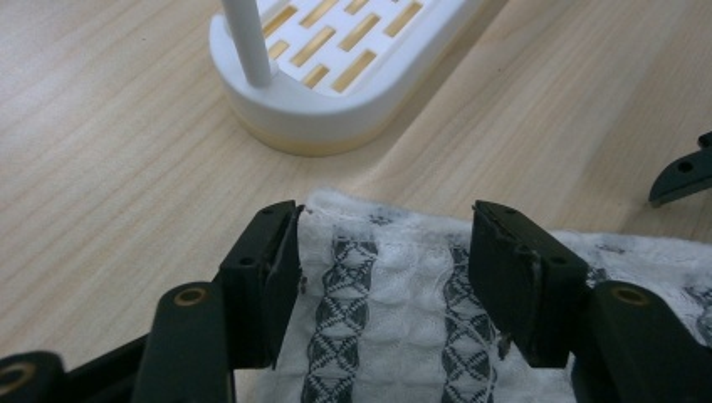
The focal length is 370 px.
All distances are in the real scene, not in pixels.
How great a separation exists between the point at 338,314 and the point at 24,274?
97 mm

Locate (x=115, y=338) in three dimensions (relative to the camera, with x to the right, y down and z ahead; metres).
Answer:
(-0.070, 0.040, 0.105)

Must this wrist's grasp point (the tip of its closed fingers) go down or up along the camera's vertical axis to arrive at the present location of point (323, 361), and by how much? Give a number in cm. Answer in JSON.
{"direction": "down", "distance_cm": 3.7}

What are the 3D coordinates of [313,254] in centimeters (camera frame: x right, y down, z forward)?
(-1.3, 1.6, 11.3)

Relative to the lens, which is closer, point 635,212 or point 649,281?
point 649,281

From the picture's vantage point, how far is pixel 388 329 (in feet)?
0.349

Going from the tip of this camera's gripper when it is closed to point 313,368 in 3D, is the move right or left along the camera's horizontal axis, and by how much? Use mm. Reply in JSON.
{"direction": "left", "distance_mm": 21}

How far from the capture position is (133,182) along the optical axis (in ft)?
0.404

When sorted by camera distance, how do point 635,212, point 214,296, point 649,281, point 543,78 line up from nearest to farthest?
point 214,296 → point 649,281 → point 635,212 → point 543,78

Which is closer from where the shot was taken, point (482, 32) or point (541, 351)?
point (541, 351)

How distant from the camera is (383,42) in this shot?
0.420ft

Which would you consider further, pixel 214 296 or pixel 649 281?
pixel 649 281

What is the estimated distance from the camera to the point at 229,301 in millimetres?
67

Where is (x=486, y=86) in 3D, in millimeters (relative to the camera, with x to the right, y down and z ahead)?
(51, -45, 143)

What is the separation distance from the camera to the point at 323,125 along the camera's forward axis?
0.368 ft

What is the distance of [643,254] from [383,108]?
0.092m

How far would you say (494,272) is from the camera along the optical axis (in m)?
0.081

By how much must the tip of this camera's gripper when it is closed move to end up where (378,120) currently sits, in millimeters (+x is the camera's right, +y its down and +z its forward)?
(-2, -35, 10)

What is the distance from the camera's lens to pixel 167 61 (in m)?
0.143

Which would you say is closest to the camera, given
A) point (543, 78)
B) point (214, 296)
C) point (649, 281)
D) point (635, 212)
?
point (214, 296)

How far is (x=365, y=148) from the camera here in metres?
0.131

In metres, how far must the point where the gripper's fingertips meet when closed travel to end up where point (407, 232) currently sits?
0.008

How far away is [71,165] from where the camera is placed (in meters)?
0.125

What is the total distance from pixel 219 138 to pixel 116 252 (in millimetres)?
50

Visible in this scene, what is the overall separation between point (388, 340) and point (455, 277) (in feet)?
0.091

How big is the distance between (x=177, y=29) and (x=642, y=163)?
18.8 cm

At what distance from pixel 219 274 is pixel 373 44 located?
0.098 metres
